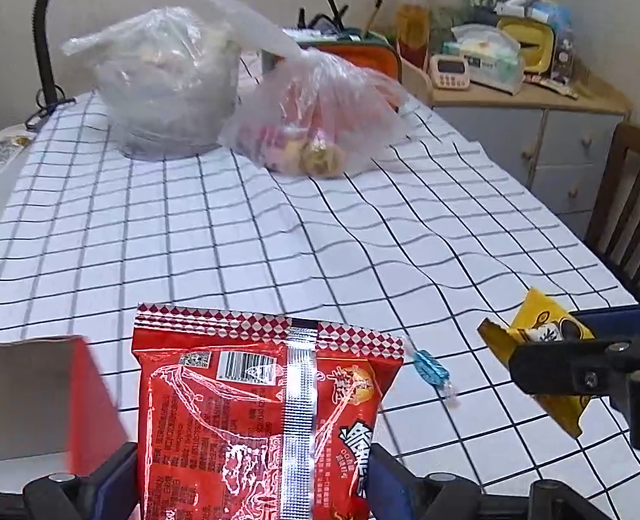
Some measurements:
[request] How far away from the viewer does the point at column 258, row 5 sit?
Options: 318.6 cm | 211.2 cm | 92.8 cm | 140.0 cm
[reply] 92.8 cm
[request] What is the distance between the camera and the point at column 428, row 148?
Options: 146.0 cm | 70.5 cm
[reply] 70.5 cm
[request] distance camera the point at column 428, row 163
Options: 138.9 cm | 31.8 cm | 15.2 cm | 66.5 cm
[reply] 66.5 cm
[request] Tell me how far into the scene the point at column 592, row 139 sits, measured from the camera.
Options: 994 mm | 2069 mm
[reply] 994 mm
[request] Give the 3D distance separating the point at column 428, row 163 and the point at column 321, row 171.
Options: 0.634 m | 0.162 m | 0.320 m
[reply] 0.162 m
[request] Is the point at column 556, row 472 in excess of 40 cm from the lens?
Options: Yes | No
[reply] No
